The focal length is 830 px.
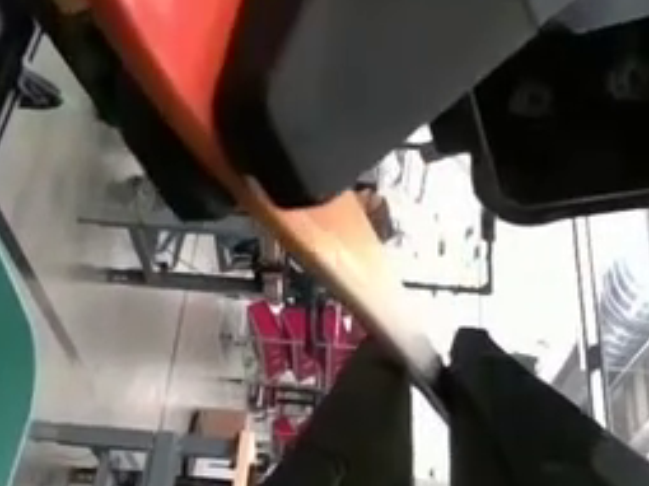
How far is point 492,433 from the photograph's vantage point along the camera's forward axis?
0.07 m

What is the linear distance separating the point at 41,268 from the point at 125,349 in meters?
1.28

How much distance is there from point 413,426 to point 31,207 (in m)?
3.03

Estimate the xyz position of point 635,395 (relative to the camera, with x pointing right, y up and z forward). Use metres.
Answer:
(1.570, -0.773, 4.149)

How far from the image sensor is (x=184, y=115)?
0.204 feet

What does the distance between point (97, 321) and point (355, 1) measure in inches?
153.56

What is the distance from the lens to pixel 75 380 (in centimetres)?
356.0

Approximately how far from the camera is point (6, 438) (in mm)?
461

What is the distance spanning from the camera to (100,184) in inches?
143.27

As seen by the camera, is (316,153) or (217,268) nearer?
(316,153)

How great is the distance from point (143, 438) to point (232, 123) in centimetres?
323.1

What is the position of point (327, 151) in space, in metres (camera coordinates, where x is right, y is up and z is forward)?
(0.000, 0.007, 0.067)

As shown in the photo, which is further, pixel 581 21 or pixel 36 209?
pixel 36 209

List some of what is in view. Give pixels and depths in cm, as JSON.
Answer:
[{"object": "handle", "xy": [398, 344], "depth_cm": 8.9}]

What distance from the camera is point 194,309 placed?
16.242ft

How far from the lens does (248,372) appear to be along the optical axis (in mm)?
4972

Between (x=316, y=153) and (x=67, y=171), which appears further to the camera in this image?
(x=67, y=171)

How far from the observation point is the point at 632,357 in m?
4.12
